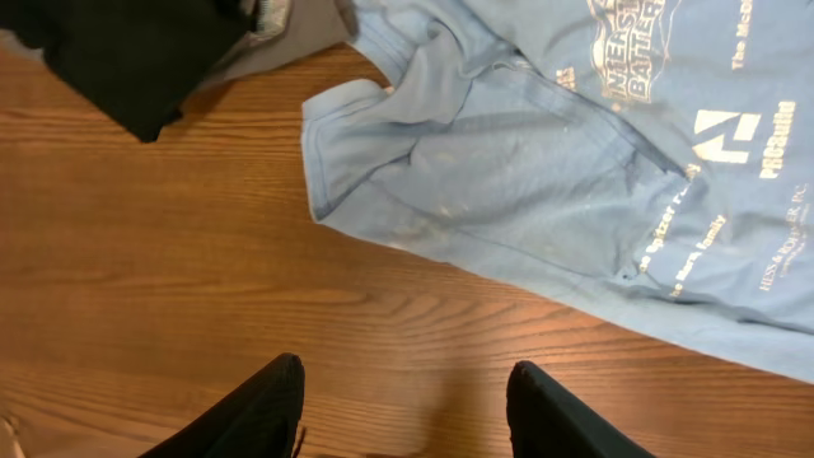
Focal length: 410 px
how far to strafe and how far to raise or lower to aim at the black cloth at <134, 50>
17.9 centimetres to the left / 6.0 centimetres up
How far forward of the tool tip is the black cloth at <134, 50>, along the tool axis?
22.0 centimetres
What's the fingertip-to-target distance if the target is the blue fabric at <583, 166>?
28.2 centimetres
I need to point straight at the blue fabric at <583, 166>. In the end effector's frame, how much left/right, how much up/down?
13.8 centimetres to the right / 2.6 centimetres down
